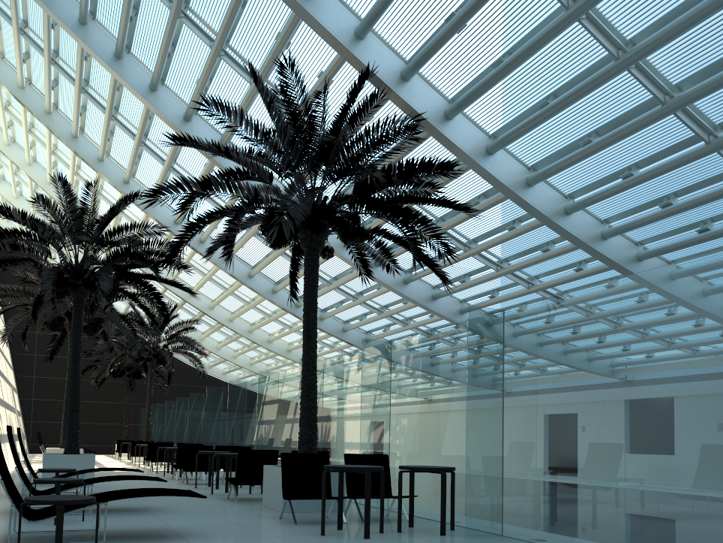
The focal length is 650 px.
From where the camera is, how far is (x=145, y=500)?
1024cm

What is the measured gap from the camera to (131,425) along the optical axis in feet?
121

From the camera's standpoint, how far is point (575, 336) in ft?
21.9

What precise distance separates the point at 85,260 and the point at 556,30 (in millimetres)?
10587

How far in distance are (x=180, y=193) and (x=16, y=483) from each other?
793 centimetres

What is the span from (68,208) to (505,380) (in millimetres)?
11081

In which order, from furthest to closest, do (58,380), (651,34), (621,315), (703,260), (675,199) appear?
(58,380) → (675,199) → (651,34) → (621,315) → (703,260)

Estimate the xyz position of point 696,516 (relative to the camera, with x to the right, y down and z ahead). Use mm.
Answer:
(2722, 1961, 5073)

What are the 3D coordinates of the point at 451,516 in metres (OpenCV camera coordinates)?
(1.11, 2.94, 7.59)

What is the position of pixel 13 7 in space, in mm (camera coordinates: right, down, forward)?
(-8403, -6241, 17134)

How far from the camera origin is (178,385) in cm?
3859

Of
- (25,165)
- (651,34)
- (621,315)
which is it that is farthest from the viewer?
(25,165)

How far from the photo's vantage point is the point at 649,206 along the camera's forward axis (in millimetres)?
12109

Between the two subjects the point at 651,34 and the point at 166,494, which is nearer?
the point at 166,494

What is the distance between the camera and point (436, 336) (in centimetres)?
912

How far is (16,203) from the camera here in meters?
31.1

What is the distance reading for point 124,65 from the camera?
15846mm

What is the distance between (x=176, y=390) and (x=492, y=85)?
32223 millimetres

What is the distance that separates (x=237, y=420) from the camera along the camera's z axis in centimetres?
1741

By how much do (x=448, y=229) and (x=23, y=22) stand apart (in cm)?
1244

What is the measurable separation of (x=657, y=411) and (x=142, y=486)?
1103 centimetres

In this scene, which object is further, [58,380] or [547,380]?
[58,380]

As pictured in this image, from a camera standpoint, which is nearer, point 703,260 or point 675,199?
point 703,260
